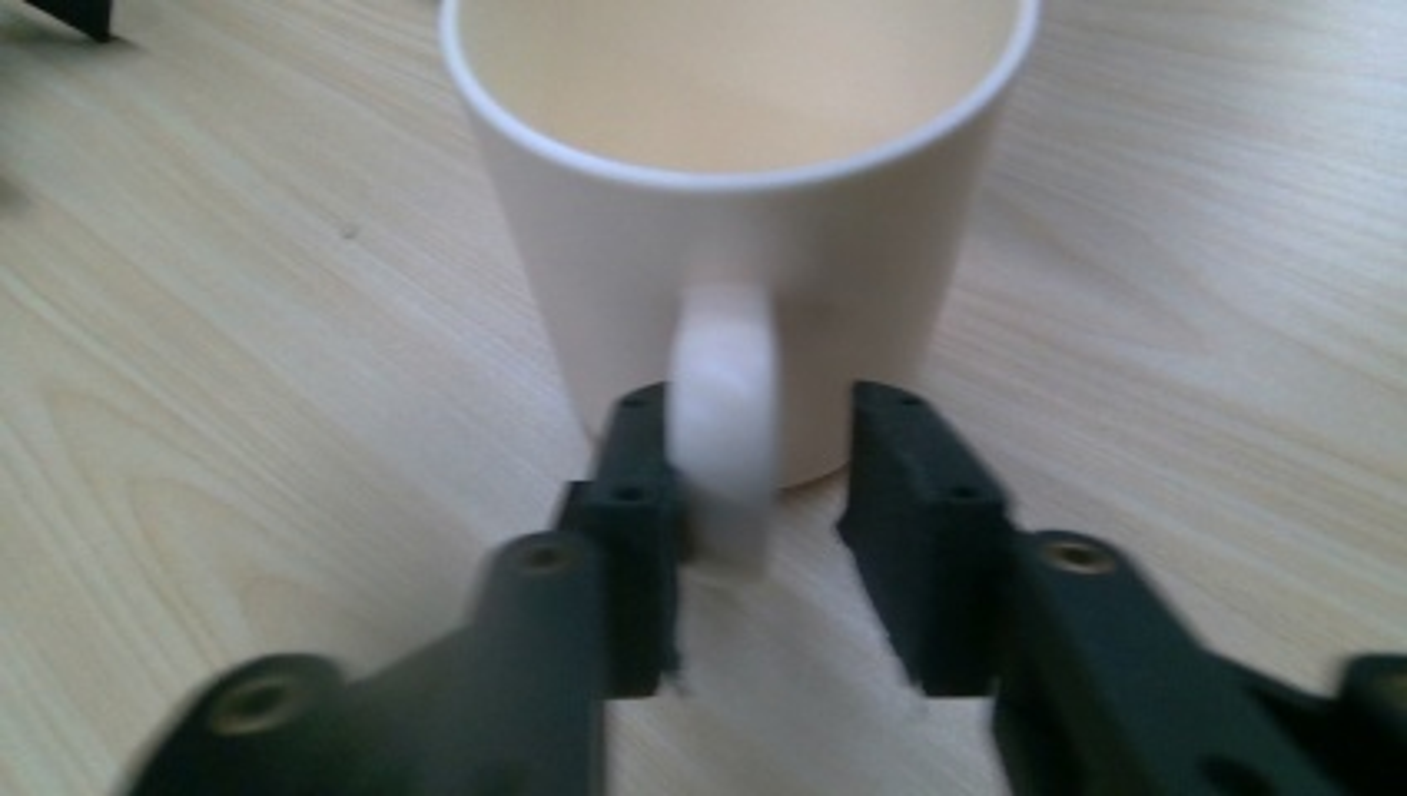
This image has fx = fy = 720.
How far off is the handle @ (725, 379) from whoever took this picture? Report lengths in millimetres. 77 mm
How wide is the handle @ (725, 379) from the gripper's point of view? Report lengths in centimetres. 1.2 cm
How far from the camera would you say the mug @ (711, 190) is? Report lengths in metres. 0.077 m
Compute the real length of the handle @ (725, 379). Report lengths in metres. 0.036 m
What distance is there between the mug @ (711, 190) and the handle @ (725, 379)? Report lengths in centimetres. 2.0 cm
